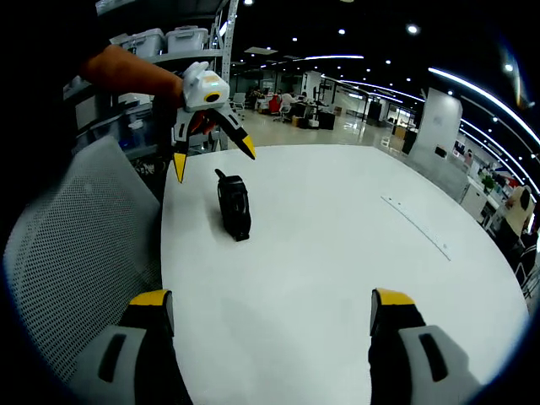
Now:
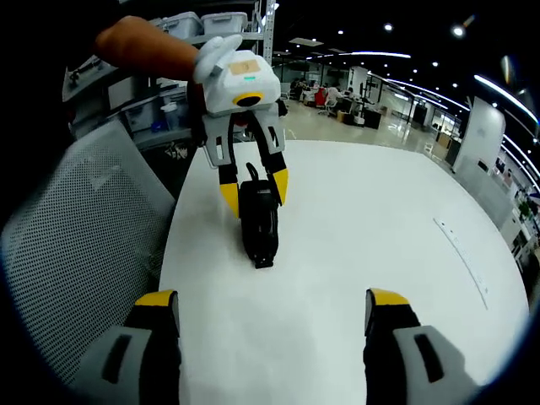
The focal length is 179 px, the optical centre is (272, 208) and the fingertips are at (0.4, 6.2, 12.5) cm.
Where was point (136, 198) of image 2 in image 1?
[127, 208]
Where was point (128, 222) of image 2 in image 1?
[122, 230]
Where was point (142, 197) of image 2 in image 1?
[132, 206]
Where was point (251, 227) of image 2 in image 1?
[228, 209]
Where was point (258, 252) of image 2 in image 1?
[236, 228]
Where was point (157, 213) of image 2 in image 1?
[145, 220]
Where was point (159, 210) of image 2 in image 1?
[146, 218]
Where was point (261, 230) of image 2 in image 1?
[238, 209]
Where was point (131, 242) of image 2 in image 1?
[124, 249]
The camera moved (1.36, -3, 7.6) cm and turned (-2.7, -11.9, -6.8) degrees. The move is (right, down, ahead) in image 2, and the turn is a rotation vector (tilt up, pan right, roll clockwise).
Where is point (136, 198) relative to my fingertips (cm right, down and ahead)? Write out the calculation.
Match in image 1: (127, 208)
Lens distortion: too large to triangulate
Estimated depth ≈ 22.8 cm
Right of the camera ≈ -22.1 cm
Down from the camera ≈ -1.6 cm
From the fingertips = (right, down, depth) − fingertips = (-22.1, -1.6, 22.8) − (0.4, 6.2, 12.5) = (-22.5, -7.8, 10.3) cm
If I closed now, would that point be between the fingertips? no
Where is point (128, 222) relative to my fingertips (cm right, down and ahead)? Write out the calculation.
Match in image 1: (122, 230)
Lens distortion: too large to triangulate
Estimated depth ≈ 20.3 cm
Right of the camera ≈ -21.6 cm
Down from the camera ≈ 2.0 cm
From the fingertips = (right, down, depth) − fingertips = (-21.6, 2.0, 20.3) − (0.4, 6.2, 12.5) = (-22.0, -4.2, 7.8) cm
If I closed now, would that point be between the fingertips? no
